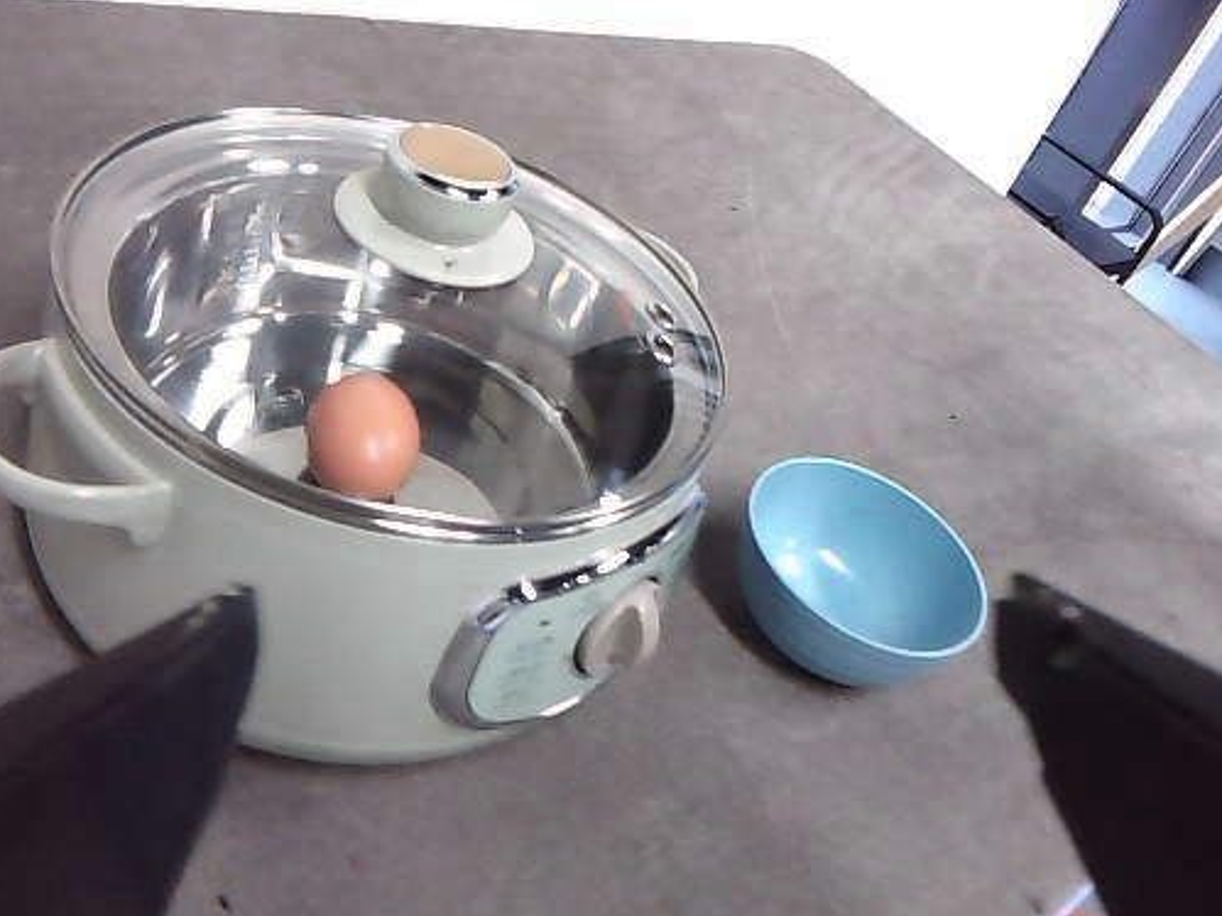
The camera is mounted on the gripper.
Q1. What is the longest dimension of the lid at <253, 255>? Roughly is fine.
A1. 240 millimeters

